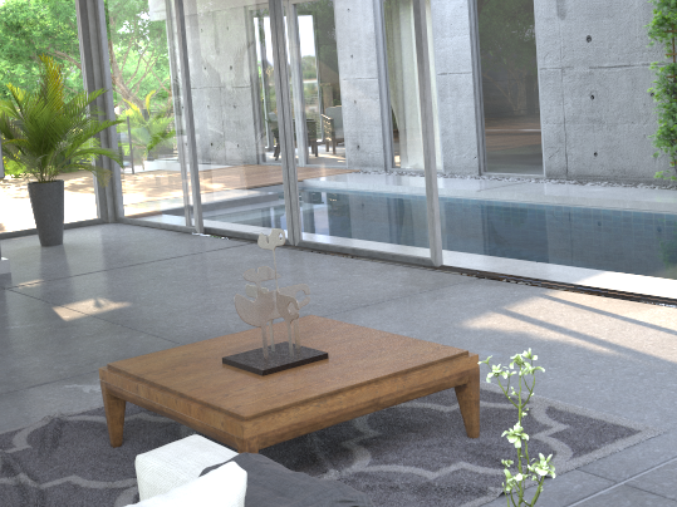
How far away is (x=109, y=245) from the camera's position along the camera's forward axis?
10278mm

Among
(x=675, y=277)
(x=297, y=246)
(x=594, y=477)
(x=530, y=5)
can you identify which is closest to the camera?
(x=594, y=477)

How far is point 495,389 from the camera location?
490 centimetres

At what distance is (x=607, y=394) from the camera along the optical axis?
472 centimetres

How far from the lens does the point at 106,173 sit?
1040 centimetres

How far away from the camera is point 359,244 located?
339 inches

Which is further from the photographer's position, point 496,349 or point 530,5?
point 530,5

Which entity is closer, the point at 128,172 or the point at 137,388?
the point at 137,388

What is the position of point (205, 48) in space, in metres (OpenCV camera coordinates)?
(-1.20, -1.86, 10.06)

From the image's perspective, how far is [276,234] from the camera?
168 inches

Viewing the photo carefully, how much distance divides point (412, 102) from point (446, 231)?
89.7 inches

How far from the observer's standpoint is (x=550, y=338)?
5.71 m

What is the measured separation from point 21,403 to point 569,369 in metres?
2.56

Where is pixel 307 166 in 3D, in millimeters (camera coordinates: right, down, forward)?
(-252, -709, 9031)

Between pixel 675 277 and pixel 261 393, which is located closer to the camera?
pixel 261 393

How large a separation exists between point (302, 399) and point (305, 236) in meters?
5.42

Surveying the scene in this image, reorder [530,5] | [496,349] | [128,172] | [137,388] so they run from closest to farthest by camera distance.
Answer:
1. [137,388]
2. [496,349]
3. [128,172]
4. [530,5]

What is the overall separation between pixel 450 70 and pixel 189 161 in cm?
437

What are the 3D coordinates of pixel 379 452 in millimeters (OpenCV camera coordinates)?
(159, 747, 4252)

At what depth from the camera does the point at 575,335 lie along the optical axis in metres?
5.72

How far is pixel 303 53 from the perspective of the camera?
8.82m

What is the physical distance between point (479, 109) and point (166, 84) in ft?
14.2

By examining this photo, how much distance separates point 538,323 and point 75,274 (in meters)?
4.23
